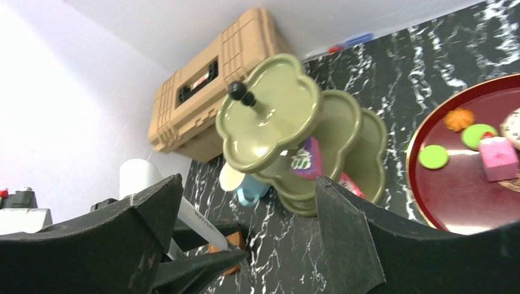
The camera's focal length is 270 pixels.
### Sweeping right in the camera image, does the gripper travel toward or away from the pink cake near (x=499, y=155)?
toward

### Should someone push the pink cake leftward, as the camera sees it, to bring it within the gripper's reach?
yes

